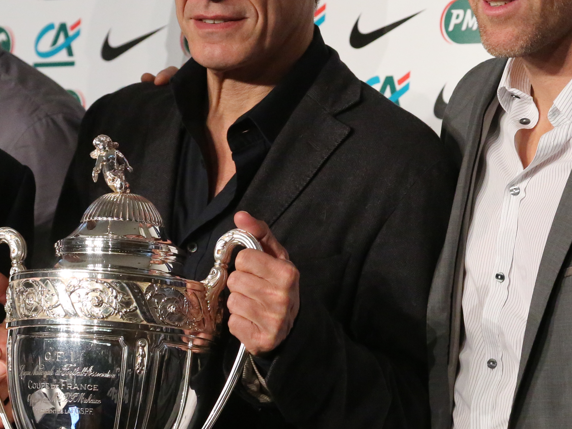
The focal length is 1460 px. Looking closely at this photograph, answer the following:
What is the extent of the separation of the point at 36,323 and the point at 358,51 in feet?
6.35

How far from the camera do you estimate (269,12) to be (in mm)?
2957

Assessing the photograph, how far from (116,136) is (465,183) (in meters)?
0.79

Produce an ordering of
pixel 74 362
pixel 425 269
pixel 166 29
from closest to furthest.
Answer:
pixel 74 362 → pixel 425 269 → pixel 166 29

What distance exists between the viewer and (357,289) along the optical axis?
2.80 meters

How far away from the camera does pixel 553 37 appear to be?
2772 mm

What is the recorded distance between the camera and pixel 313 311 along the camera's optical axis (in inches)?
97.5

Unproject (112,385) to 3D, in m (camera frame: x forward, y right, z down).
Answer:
(2.39, -0.28, 0.28)

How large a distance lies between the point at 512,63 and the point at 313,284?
0.61m

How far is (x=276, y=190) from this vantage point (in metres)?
2.85

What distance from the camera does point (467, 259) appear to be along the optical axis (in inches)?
110

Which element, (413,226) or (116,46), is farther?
(116,46)

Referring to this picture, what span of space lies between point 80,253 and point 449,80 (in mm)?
1808

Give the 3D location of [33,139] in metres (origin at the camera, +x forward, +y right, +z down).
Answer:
(3.75, -0.65, -0.19)

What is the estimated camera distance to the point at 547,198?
272 cm

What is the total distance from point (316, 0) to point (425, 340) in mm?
888

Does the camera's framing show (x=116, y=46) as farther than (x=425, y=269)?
Yes

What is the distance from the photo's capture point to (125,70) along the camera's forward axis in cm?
455

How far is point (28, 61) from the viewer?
4.74 meters

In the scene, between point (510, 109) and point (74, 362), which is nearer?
point (74, 362)

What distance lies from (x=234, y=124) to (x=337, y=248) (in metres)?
0.36

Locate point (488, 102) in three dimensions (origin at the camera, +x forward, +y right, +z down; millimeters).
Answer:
(2931, 410, -226)

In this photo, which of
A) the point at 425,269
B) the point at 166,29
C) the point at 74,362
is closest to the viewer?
the point at 74,362
